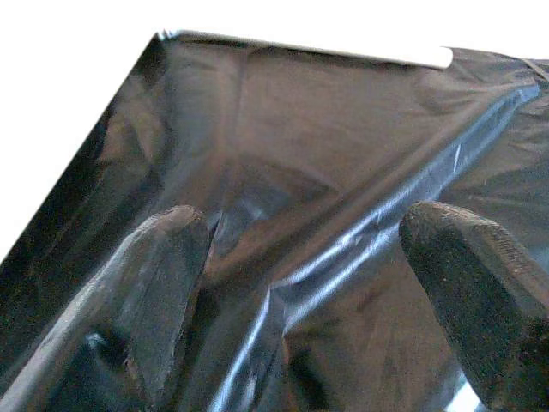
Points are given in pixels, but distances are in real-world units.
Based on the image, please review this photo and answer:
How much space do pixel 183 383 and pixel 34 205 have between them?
120 millimetres

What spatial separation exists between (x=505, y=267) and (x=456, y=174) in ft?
0.832

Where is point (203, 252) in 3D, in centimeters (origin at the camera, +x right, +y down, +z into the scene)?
(-2.2, 1.4, 10.0)

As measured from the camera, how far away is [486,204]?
0.874 feet

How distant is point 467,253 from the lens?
2.88 inches

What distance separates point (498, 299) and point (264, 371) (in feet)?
0.394

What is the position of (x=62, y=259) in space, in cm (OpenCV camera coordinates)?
(-11.7, 3.0, 18.7)

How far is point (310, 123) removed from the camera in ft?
1.089

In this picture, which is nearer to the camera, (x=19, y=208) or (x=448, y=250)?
(x=448, y=250)

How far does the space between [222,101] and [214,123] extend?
4.1 cm

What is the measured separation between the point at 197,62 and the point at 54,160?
9.30 inches

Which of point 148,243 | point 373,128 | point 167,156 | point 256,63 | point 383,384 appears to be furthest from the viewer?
point 256,63

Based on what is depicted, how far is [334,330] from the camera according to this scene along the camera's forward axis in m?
0.179

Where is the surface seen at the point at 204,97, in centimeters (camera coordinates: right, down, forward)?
(-7.2, -10.2, 33.7)

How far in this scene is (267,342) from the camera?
0.548ft

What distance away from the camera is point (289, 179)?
26.2 cm

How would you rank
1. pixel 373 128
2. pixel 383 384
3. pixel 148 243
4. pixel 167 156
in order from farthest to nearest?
pixel 373 128, pixel 167 156, pixel 383 384, pixel 148 243

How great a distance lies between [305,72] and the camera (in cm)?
41.7

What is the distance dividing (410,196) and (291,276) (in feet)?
0.392

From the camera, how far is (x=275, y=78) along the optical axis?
39.4 centimetres

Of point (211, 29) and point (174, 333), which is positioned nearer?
point (174, 333)

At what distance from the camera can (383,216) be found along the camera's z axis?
241 millimetres

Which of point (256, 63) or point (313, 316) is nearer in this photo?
point (313, 316)
